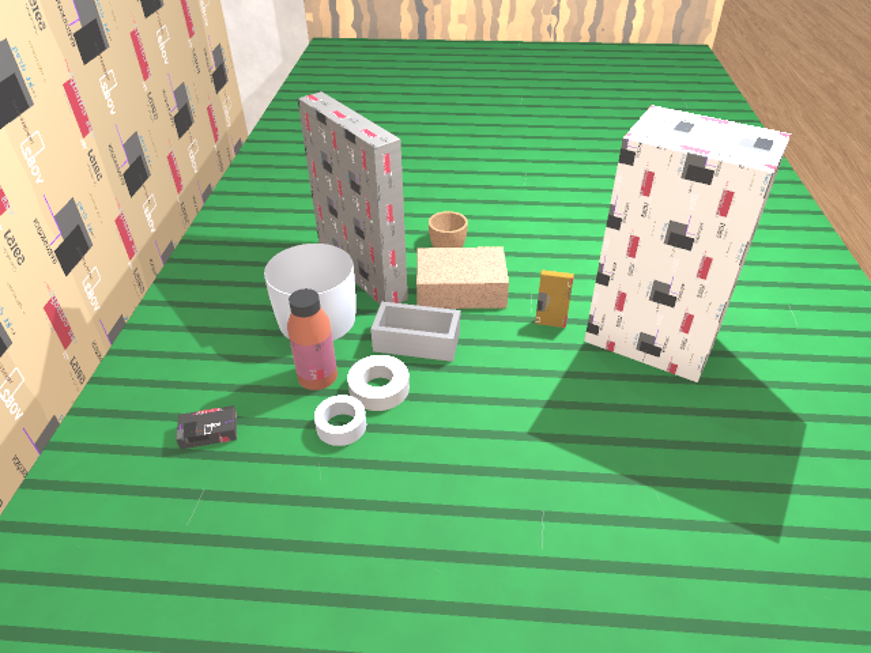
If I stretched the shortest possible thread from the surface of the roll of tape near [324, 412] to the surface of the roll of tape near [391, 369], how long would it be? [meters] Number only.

0.006

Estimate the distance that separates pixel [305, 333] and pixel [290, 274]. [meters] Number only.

0.165

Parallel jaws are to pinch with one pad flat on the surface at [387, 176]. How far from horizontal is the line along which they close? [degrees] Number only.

0

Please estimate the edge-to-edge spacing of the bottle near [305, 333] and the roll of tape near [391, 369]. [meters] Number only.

0.018

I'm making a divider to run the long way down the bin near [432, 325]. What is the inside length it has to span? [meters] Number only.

0.080

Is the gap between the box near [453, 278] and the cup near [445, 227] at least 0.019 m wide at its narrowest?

yes

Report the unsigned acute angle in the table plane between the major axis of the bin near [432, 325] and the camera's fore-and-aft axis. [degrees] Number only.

79

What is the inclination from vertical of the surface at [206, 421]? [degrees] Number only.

90

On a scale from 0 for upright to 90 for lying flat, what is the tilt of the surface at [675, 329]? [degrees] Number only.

0

